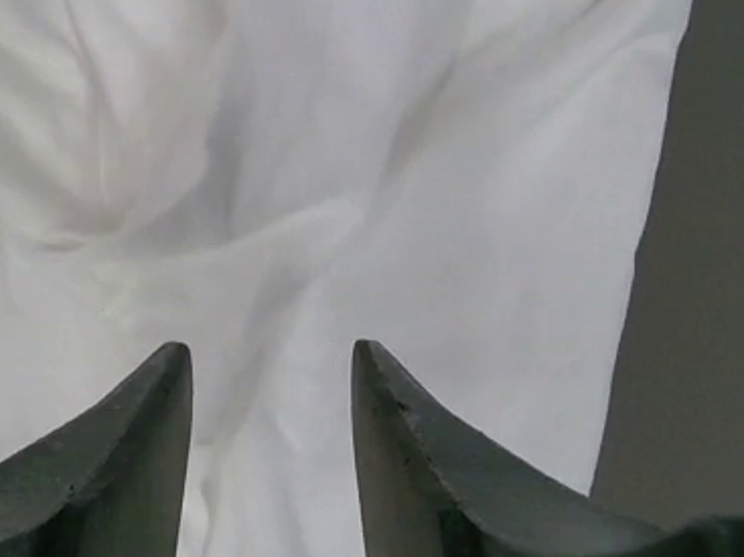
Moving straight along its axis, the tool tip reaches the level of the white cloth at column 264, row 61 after 4 inches.
